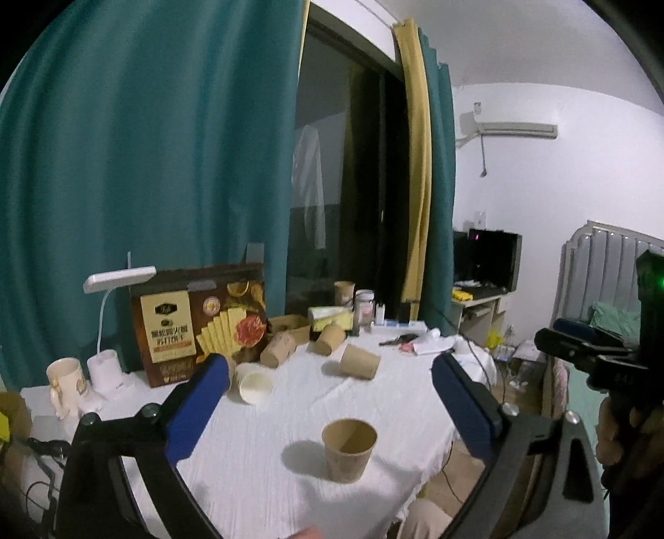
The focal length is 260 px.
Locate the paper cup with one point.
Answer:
[350, 450]

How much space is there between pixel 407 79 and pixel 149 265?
1.52m

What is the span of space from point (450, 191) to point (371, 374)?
1.11m

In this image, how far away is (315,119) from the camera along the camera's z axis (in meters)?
1.29

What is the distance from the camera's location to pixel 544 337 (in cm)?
14.7

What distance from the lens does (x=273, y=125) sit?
585mm

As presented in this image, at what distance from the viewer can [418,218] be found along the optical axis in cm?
117.4

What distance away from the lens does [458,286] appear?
63.27 inches

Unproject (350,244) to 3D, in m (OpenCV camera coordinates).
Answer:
(0.127, -0.225, 1.509)

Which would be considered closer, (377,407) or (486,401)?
(486,401)

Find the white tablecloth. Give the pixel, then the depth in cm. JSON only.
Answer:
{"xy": [270, 477], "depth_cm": 28.4}

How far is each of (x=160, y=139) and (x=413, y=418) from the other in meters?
0.82

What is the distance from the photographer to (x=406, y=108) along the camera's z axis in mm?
1203

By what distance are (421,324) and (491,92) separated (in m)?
2.37

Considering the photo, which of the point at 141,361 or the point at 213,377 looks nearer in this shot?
the point at 213,377

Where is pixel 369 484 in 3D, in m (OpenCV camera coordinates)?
(0.058, 0.290, 0.277)

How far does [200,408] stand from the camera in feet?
0.26

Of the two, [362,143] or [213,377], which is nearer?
[213,377]

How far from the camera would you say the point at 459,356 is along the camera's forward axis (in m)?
0.65
